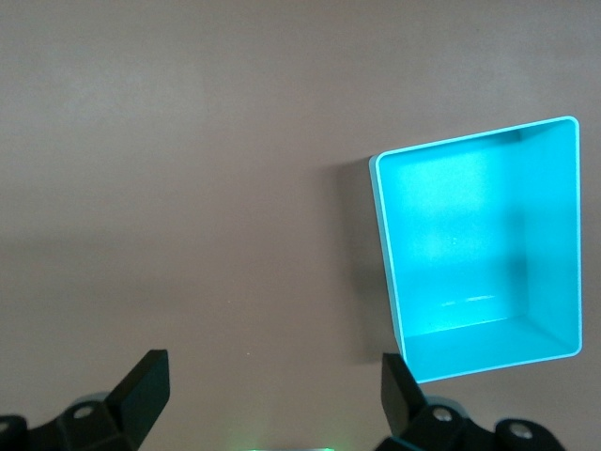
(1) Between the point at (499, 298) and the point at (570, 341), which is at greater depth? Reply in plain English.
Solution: I'd go with the point at (499, 298).
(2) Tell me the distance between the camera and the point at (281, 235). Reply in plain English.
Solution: About 21.7 in.
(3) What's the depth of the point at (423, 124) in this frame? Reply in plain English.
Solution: Roughly 20.3 in from the viewpoint.
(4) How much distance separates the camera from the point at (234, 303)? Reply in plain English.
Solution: Roughly 22.7 in.
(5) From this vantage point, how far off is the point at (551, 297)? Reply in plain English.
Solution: The camera is 20.9 in from the point at (551, 297).
